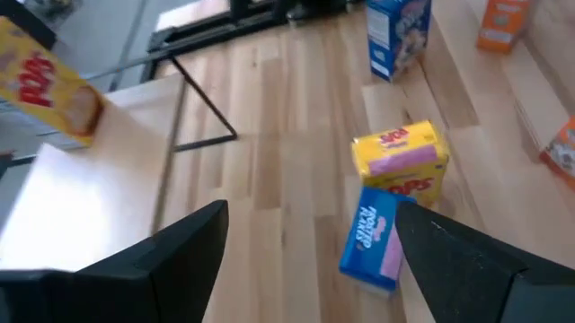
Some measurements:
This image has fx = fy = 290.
Query: To reach the yellow box near x=400, y=155, which way would the orange cereal box near x=558, y=155 need to slide across the image, right or left?
Result: left
Query: Does shifting the gripper rightward move it toward the blue cereal box near x=398, y=17? (yes/no)
Result: yes
Query: To get to the yellow box near x=400, y=155, what vertical direction in the photo does the blue cereal box near x=398, y=17 need to move in?
Result: down
Query: To place the orange cereal box near x=558, y=155 at the blue cereal box near x=398, y=17, would a person move it down or up in the picture?
Result: up
